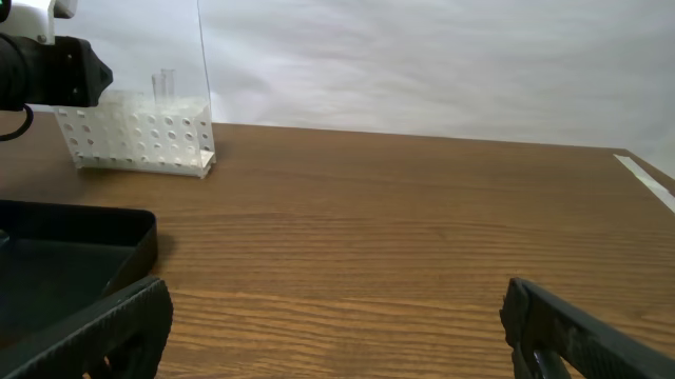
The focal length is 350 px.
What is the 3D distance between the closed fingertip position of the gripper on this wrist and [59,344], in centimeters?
6.3

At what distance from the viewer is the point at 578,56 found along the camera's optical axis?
0.56 meters

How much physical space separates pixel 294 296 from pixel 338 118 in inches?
15.40

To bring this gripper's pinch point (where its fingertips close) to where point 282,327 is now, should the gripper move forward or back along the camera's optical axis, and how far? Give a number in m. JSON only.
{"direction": "forward", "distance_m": 0.183}

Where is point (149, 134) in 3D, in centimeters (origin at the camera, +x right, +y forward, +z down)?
(-24.0, 44.2, -7.6)

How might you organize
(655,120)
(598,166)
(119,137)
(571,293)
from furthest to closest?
(655,120) > (598,166) > (119,137) > (571,293)

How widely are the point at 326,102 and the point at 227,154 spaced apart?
0.20 meters

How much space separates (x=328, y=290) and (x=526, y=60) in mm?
513

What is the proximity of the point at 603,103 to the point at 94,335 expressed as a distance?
2.544 feet

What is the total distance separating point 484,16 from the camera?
0.53 metres

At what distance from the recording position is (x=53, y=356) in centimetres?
6.3

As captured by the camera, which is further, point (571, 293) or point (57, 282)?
point (571, 293)

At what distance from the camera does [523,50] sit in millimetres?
560

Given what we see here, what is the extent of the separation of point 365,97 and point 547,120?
1.110 feet

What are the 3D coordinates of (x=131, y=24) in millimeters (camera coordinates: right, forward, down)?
(-325, 544, -267)

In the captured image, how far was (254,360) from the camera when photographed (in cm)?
25.7

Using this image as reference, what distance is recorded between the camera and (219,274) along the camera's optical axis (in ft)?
1.07

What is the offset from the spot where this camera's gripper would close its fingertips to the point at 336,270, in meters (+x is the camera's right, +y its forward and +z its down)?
(0.001, 0.243, 0.046)

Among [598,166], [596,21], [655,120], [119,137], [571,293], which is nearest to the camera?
[571,293]

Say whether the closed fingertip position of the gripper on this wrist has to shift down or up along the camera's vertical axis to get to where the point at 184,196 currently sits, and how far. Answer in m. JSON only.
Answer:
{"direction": "up", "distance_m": 0.026}

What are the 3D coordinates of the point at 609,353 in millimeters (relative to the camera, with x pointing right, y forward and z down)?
(50, 63, 30)

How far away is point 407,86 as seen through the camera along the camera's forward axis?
594 mm

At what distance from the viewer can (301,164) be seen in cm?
52.0

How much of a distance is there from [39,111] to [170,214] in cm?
44.5

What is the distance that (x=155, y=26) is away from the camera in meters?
0.55

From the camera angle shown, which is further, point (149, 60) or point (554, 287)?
point (149, 60)
